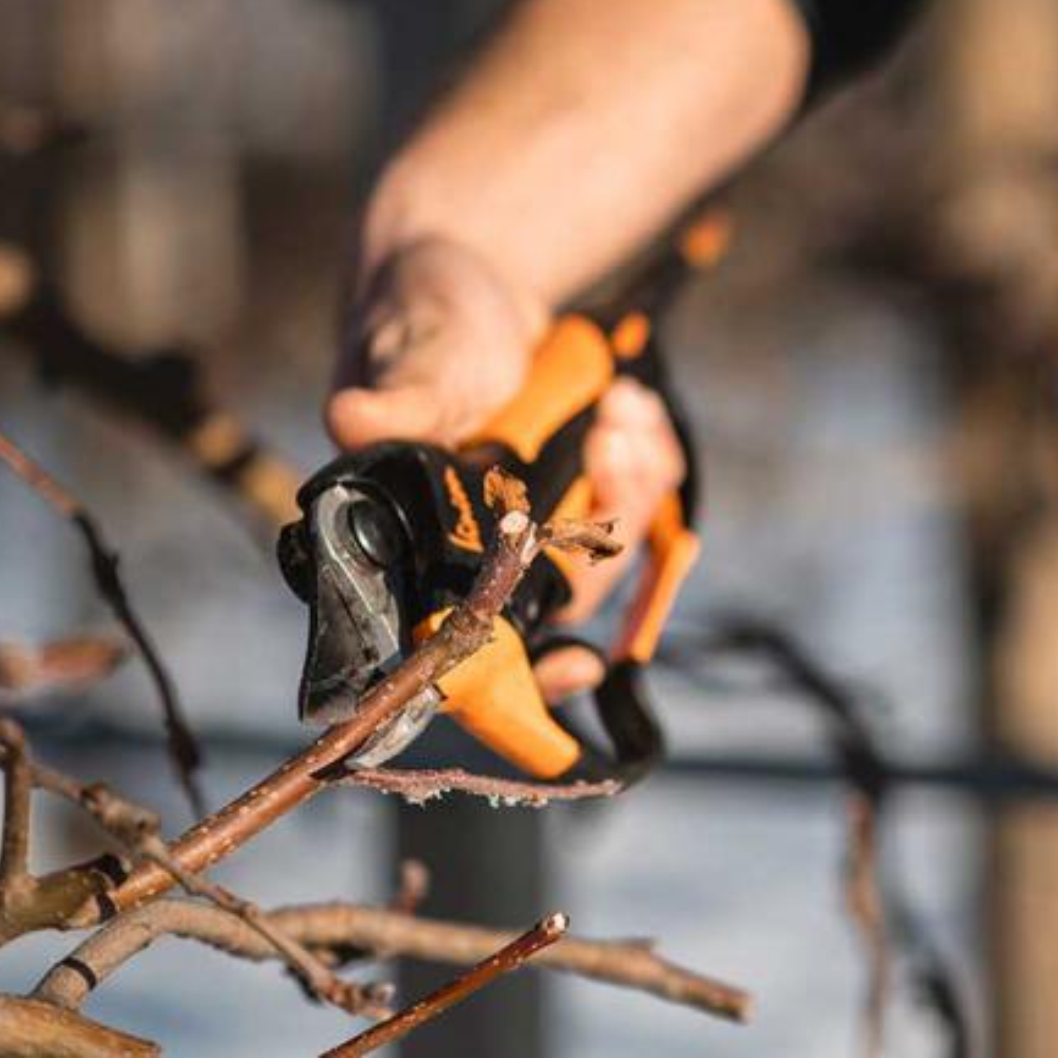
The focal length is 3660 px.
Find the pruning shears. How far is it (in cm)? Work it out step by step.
Location: (445, 531)
Edge pixels: (367, 766), (709, 213)
Apparent size = sqrt((709 - 367)^2 + (766 - 213)^2) = 650 px
True size: about 18.5 cm
Distance = focal length * true size / apparent size = 3660 * 18.5 / 650 = 104.2 cm
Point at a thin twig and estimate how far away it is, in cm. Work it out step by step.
Location: (372, 944)
Edge pixels: (74, 949), (748, 998)
Apparent size = sqrt((748 - 74)^2 + (998 - 949)^2) = 676 px
True size: about 20.0 cm
Distance = focal length * true size / apparent size = 3660 * 20.0 / 676 = 108.3 cm
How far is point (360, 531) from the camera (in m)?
1.021
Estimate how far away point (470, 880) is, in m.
1.556
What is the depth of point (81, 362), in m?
1.577
